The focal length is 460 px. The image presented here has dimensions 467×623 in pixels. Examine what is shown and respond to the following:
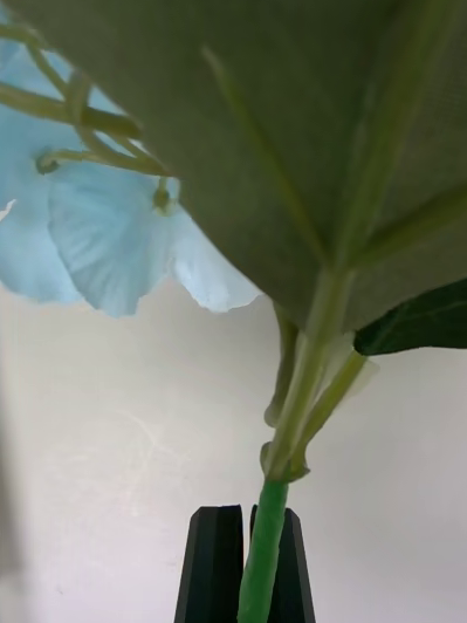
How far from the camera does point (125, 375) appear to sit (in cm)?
27.0

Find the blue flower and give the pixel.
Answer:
[100,234]

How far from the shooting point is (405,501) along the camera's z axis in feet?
0.96

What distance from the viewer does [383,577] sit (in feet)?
1.01

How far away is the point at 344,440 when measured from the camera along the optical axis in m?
0.28

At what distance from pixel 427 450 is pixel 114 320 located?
0.20m

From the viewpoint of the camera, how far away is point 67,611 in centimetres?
31.8

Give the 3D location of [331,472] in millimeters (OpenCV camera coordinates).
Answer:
(61, 100, 287)

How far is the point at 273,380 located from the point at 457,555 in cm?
17.7

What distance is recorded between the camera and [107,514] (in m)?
0.30

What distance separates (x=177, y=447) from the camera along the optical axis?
0.28 metres

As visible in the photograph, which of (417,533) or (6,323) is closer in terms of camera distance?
(6,323)

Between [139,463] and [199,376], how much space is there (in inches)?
2.70

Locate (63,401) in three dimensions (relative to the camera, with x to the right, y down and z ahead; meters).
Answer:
(-0.100, 0.053, 0.275)

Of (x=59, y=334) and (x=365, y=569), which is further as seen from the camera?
(x=365, y=569)

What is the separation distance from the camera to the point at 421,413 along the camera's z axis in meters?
0.28

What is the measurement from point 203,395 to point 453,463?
16.2 centimetres
